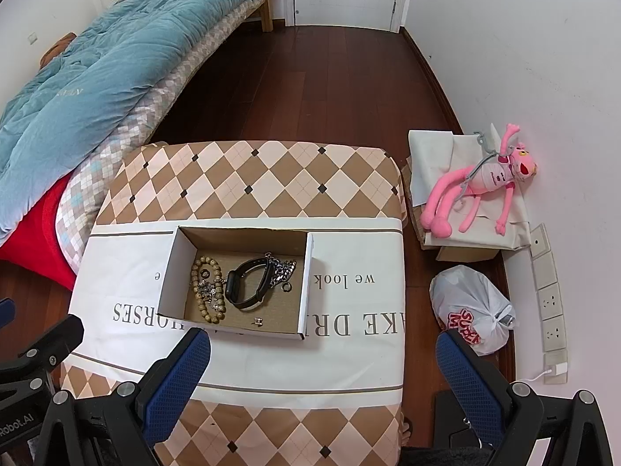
If the pink plush toy and the black wristband exchange spots in this image, where does the pink plush toy sit relative to the black wristband, left or right?
left
To correct an aim that landed on the pink plush toy when the black wristband was the target, which way in the image should it move, right or left?
left
If objects were handed over in order from the top of the image to the bottom, which of the black wristband or the pink plush toy would be handed over last?
the black wristband
Reading the photo row by row from the top, which of the black wristband or the pink plush toy would you reach first?
the pink plush toy
Suppose the black wristband were placed in the pink plush toy's spot. Would it appear smaller in the camera image than it does now?
yes
